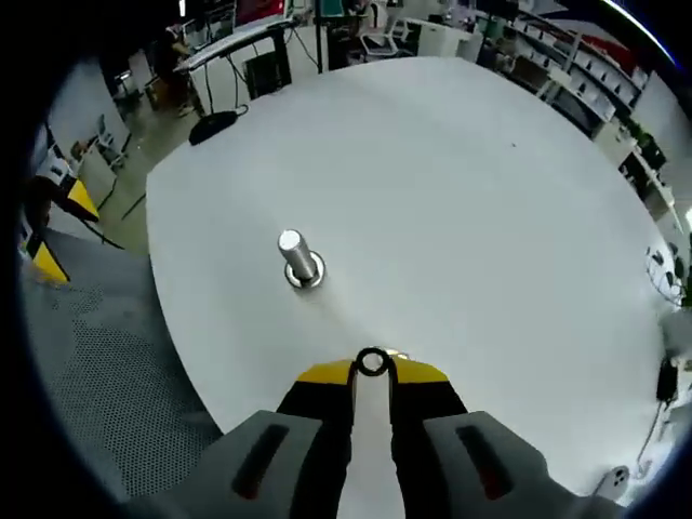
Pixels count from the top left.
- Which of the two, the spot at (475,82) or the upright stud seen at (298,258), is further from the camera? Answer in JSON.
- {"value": "spot at (475,82)"}
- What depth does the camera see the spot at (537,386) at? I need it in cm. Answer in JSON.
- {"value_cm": 15.7}
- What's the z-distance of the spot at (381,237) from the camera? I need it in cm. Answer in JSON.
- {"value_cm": 22.9}
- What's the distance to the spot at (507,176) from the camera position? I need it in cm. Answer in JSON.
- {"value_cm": 27.9}
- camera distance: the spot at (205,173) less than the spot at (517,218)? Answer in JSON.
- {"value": false}
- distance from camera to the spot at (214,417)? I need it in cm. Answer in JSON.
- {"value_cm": 14.6}
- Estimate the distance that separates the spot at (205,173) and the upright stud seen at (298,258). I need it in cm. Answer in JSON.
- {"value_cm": 27.2}
